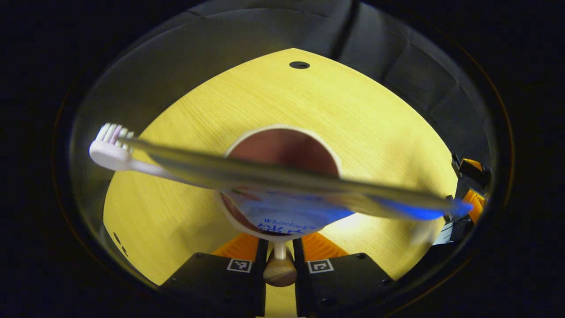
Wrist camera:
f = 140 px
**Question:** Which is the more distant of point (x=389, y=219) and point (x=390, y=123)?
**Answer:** The farther one is point (x=390, y=123).

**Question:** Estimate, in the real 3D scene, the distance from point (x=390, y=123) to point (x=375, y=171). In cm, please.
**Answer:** It's about 11.9cm.

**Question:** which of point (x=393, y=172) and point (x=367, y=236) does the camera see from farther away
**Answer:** Point (x=393, y=172).

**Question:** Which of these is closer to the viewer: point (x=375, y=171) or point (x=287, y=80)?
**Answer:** The closer one is point (x=375, y=171).

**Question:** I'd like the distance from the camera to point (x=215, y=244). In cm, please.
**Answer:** Roughly 15.4cm.

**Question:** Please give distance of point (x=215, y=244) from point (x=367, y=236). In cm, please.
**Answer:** roughly 21.6cm

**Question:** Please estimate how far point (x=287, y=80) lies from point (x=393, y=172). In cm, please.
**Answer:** Estimated: 28.8cm.

